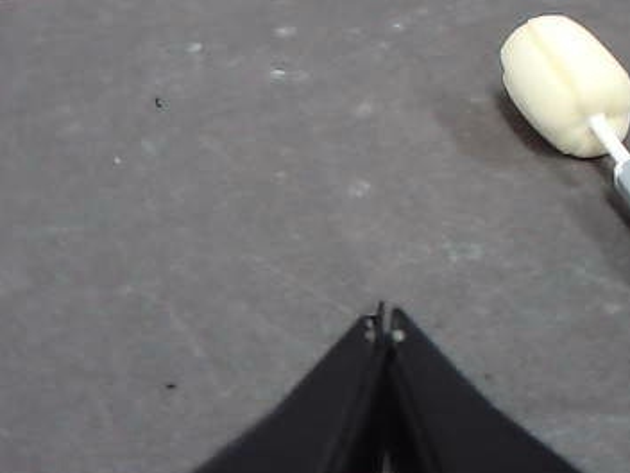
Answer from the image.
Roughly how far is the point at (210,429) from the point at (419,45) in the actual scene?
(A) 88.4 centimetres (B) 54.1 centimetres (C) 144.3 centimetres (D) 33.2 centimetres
D
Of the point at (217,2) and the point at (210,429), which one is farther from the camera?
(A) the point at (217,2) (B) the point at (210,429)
A
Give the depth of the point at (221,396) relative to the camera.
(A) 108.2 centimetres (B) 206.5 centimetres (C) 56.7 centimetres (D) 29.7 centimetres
D
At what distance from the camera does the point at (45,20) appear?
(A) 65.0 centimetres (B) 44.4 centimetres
A
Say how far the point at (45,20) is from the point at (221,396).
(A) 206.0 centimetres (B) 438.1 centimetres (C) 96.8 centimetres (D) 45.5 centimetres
D
